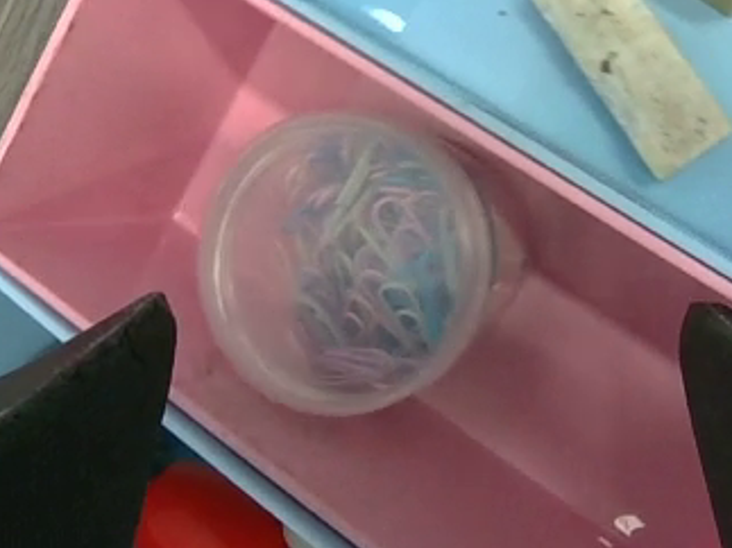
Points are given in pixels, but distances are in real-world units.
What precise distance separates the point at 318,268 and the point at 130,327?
0.06 metres

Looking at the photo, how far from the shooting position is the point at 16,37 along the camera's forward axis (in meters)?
0.28

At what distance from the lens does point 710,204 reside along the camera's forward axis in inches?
7.70

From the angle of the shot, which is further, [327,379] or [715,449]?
[327,379]

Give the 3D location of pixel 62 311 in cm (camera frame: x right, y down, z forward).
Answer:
(-6.0, 0.7, 18.6)

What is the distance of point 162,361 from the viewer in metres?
0.15

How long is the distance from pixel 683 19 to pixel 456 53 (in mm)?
55

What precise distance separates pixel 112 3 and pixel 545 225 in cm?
10.2

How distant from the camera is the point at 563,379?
215 mm

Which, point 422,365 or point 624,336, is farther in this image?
point 624,336

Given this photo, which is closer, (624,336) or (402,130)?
(402,130)

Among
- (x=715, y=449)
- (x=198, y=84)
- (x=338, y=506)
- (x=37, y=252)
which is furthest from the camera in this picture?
(x=198, y=84)

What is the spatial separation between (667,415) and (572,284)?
38 mm

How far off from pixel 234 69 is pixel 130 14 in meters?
0.04

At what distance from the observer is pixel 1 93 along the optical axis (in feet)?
0.91

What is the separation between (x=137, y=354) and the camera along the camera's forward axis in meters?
0.14

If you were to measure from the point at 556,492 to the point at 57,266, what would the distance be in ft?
0.41

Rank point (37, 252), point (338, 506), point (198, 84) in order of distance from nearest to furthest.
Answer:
point (338, 506), point (37, 252), point (198, 84)

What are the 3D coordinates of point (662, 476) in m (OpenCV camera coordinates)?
(0.070, 0.048, 0.208)

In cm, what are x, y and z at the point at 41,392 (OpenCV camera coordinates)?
(-3.7, 1.3, 10.7)

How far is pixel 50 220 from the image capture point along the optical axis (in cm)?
21.0

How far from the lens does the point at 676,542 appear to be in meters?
0.21

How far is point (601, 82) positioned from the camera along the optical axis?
0.19 metres
